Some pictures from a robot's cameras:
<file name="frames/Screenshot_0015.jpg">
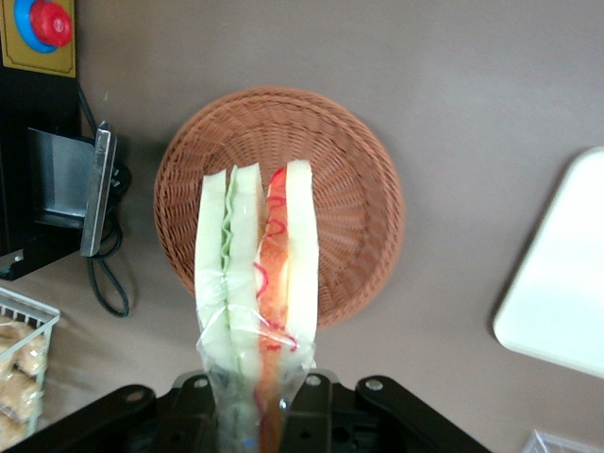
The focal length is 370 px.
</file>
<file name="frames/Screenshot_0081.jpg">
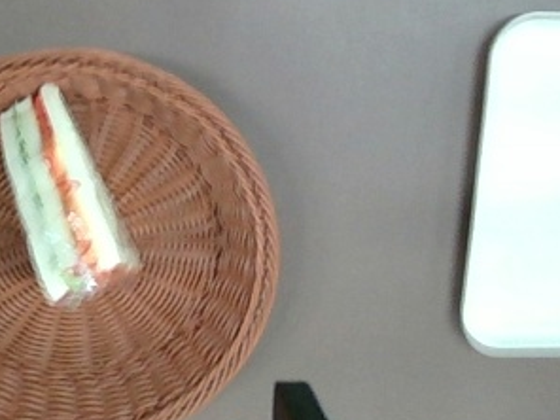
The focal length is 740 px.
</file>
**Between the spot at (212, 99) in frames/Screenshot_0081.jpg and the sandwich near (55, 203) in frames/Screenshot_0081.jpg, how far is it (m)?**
0.156

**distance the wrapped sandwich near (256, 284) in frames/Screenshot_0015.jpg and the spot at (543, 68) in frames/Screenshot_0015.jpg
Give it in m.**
0.418

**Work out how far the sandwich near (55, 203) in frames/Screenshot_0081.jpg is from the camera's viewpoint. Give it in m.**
0.439

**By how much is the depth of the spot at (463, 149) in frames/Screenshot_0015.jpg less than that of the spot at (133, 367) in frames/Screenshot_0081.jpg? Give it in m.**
0.150

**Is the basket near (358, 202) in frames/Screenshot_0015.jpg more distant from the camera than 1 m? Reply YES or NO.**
NO

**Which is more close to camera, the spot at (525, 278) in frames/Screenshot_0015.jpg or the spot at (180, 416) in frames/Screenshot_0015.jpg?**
spot at (180, 416) in frames/Screenshot_0015.jpg

